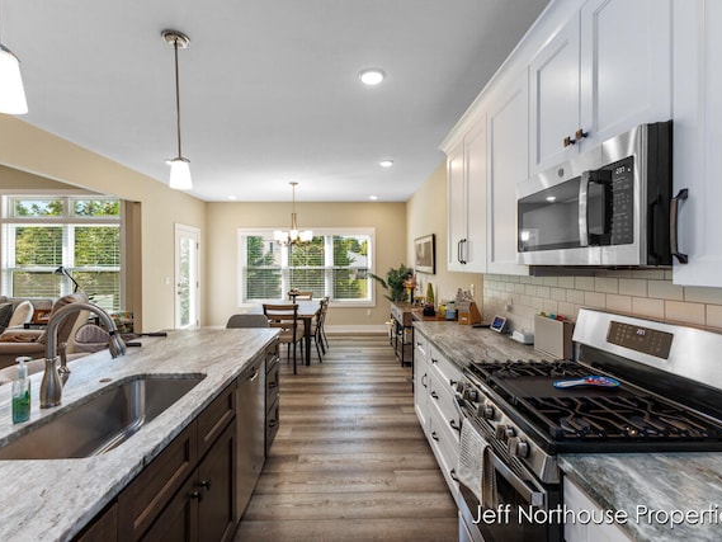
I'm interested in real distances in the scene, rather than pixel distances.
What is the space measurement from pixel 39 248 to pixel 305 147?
178 inches

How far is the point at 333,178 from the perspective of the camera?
5406 mm

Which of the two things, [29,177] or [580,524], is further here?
[29,177]

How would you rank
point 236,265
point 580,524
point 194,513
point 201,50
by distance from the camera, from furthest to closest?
1. point 236,265
2. point 201,50
3. point 194,513
4. point 580,524

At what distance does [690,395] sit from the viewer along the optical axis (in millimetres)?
1147

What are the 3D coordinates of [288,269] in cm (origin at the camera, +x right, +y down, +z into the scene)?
(-147, -2, 743)

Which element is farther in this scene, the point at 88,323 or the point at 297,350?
the point at 297,350

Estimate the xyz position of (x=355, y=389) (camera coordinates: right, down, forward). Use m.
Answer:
(-0.06, 1.29, 4.00)

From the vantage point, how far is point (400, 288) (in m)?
6.46

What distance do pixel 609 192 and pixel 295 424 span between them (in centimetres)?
285

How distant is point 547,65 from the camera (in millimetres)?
1595

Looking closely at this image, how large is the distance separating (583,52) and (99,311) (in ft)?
6.83

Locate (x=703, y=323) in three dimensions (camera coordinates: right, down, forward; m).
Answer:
(1.10, 0.17, 1.21)

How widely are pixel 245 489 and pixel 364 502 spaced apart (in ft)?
2.27

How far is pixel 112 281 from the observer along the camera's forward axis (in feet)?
17.8

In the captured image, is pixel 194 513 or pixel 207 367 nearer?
pixel 194 513

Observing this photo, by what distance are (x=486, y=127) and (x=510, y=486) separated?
1901 millimetres

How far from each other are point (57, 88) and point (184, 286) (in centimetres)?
433

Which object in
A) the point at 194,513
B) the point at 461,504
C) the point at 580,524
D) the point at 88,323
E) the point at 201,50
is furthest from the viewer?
the point at 88,323

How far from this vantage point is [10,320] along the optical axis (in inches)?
185

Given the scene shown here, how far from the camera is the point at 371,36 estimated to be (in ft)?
6.83

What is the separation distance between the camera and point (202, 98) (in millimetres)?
2807

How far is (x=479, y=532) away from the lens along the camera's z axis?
144 cm
